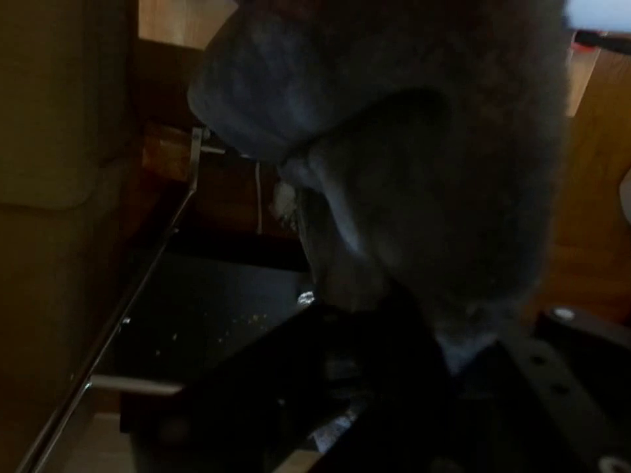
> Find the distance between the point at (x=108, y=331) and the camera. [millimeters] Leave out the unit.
667
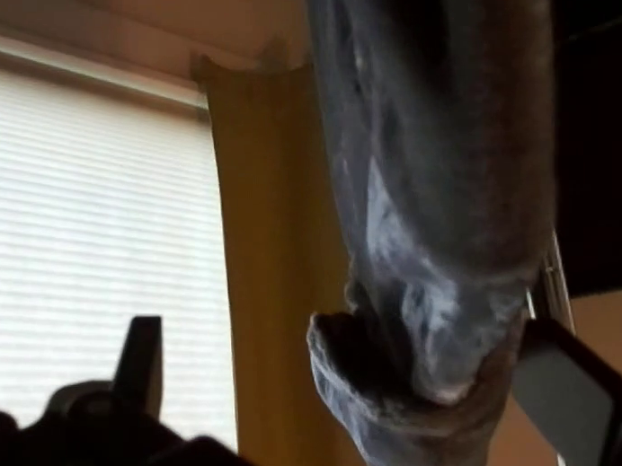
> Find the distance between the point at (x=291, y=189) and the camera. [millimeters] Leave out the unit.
1508
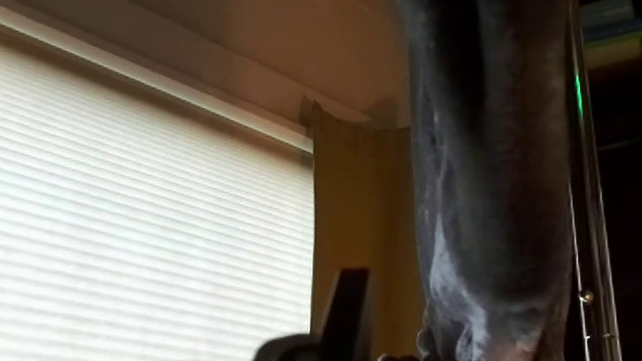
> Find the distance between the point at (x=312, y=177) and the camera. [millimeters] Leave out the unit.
1566
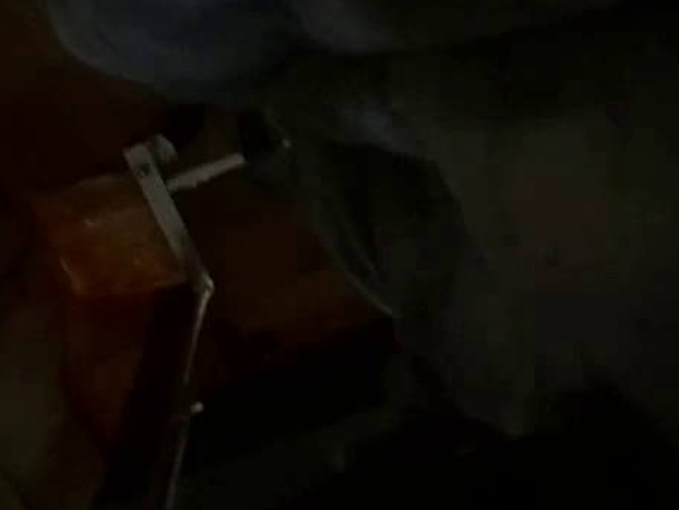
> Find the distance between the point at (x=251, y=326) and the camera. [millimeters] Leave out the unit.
1404
